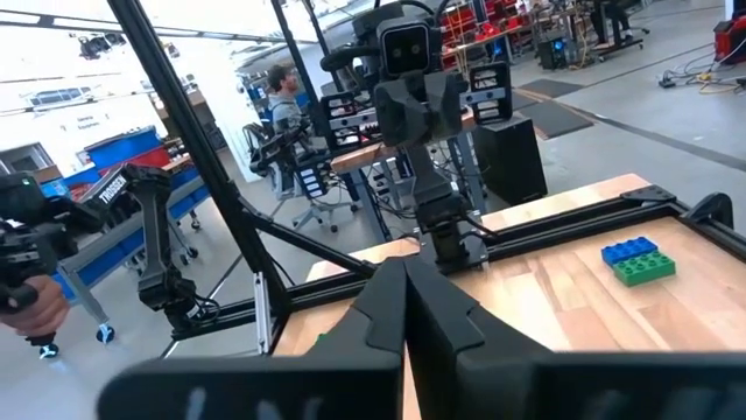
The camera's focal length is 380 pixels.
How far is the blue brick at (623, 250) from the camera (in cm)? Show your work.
Physical size ≈ 7.1 cm
Edge pixels: (603, 258), (651, 241)
Apparent size = √((651 − 603)² + (258 − 241)²) = 51 px
Distance = focal length × physical size ÷ apparent size = 380 × 7.1 ÷ 51 = 52.9 cm
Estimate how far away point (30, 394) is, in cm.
253.0
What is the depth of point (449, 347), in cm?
6.4
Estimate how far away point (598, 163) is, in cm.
264.1
